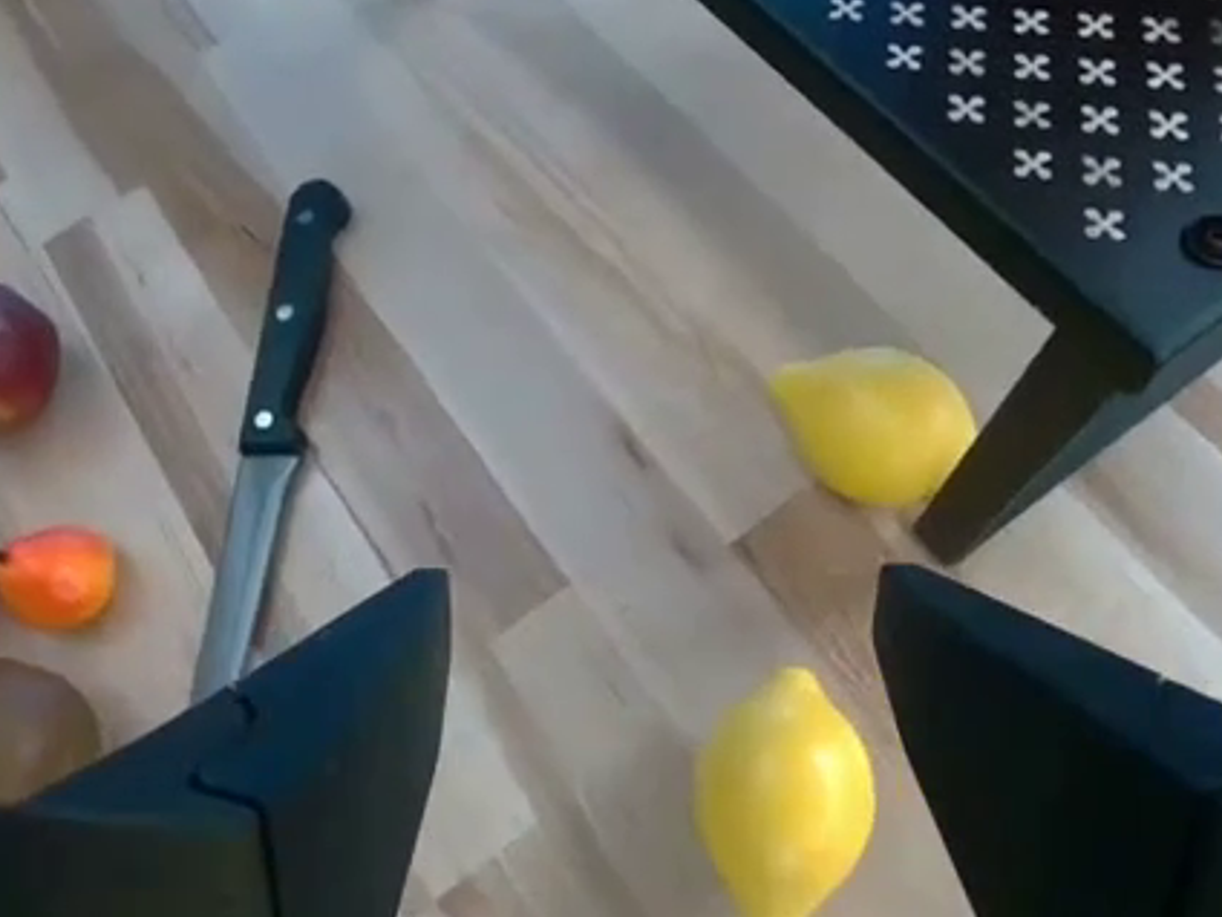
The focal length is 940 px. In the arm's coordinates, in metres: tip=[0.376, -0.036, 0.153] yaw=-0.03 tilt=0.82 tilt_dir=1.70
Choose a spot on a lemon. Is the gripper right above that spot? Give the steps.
Lemon: at (785, 803)
Where the gripper would land: (732, 752)
Error right in the picture ≈ 0.011 m
Error up in the picture ≈ -0.013 m
Picture right, in the arm's axes = (cos(yaw), sin(yaw)) = (cos(-0.03), sin(-0.03)) = (1.000, -0.030)
Picture up, in the arm's axes = (-sin(yaw), cos(yaw)) = (0.030, 1.000)
Move = error right × picture right + error up × picture up = 0.011 × (1.000, -0.030) + (-0.013) × (0.030, 1.000) = (0.011, -0.013) m
Goal = tip + move = (0.376, -0.036) + (0.011, -0.013) = (0.387, -0.049) m
Distance to move = √(0.011² + (-0.013)²) = 0.017 m
Lined up (within 0.02 m)? 0.017 < 0.02, so yes
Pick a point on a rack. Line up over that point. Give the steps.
Rack: at (1096, 93)
Where the gripper would land: (732, 752)
Error right in the picture ≈ 0.074 m
Error up in the picture ≈ 0.096 m
Picture right, in the arm's axes = (cos(yaw), sin(yaw)) = (cos(-0.03), sin(-0.03)) = (1.000, -0.030)
Picture up, in the arm's axes = (-sin(yaw), cos(yaw)) = (0.030, 1.000)
Move = error right × picture right + error up × picture up = 0.074 × (1.000, -0.030) + 0.096 × (0.030, 1.000) = (0.077, 0.094) m
Goal = tip + move = (0.376, -0.036) + (0.077, 0.094) = (0.453, 0.058) m
Distance to move = √(0.077² + 0.094²) = 0.122 m
Already lined up (within 0.02 m)? 0.122 ≥ 0.02, so no
